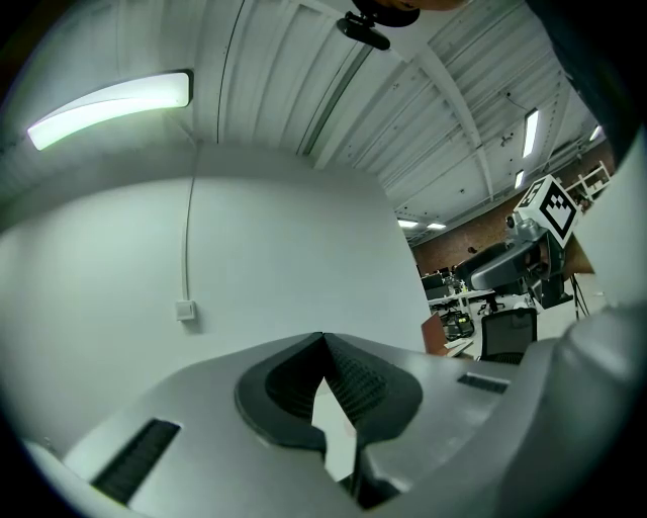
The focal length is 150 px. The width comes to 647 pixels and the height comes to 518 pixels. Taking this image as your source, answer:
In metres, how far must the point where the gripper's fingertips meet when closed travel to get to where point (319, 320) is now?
0.86

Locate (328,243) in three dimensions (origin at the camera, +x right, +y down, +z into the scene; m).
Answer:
(0.039, -0.117, 1.136)

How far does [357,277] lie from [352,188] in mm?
977

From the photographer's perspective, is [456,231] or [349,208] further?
[456,231]

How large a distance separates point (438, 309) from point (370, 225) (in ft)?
13.19

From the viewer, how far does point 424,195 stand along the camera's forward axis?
2.72m

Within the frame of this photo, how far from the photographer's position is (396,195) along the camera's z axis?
8.485 ft

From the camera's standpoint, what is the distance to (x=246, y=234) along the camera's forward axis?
87.4cm

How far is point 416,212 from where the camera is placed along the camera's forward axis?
3.50 meters

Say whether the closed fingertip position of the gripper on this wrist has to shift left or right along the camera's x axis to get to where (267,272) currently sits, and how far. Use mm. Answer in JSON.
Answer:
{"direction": "left", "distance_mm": 332}

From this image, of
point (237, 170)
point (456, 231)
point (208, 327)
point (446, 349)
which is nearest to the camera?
point (208, 327)

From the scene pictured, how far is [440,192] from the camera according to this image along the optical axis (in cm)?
270.1

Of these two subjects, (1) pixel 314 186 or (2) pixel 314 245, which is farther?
(1) pixel 314 186

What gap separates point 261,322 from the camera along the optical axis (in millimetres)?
756

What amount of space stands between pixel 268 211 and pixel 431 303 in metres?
4.01

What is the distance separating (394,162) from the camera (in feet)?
5.79

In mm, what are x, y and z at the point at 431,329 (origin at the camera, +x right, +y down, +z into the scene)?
(1193, 777, 1391)

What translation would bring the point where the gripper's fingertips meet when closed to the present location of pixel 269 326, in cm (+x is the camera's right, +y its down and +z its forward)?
(-29.8, 31.3, 65.7)

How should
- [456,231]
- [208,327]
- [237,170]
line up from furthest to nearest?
[456,231] → [237,170] → [208,327]

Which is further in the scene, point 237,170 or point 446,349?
point 446,349

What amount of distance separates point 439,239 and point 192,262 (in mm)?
7000

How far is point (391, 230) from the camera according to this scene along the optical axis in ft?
5.29

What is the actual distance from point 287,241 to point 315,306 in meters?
0.46

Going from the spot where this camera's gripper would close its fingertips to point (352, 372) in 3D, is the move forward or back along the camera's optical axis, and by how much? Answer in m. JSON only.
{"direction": "back", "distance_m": 0.046}

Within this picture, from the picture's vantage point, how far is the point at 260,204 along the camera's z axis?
3.221 feet

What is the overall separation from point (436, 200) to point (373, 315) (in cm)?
351.5

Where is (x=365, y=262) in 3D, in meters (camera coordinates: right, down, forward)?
(0.357, 0.030, 1.250)
